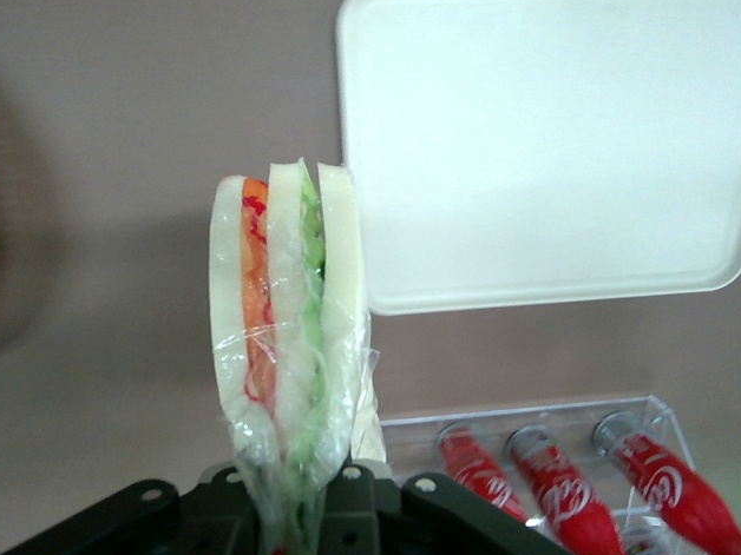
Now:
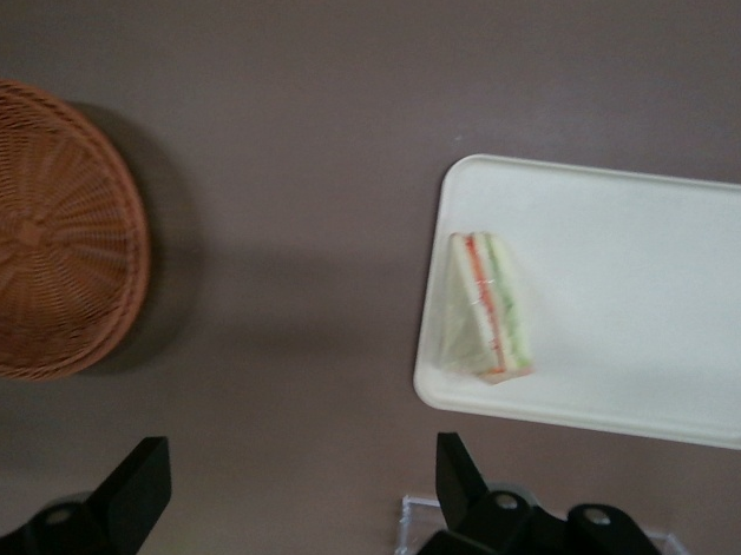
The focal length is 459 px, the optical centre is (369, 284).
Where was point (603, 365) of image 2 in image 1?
[564, 228]
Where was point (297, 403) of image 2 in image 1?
hidden
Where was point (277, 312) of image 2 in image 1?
[170, 240]
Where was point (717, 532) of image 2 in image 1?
[696, 380]
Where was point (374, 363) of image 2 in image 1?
hidden
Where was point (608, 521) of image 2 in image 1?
on the gripper
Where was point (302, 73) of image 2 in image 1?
out of view
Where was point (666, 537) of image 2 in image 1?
[647, 399]
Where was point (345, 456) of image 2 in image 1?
hidden
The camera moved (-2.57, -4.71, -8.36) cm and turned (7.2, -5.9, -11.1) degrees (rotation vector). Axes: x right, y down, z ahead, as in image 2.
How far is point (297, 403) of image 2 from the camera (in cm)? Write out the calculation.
Same point in image 1: hidden, so can't triangulate
Estimated depth ≈ 51.4 cm
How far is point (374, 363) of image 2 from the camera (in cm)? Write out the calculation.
Same point in image 1: hidden, so can't triangulate
Estimated depth ≈ 49.8 cm
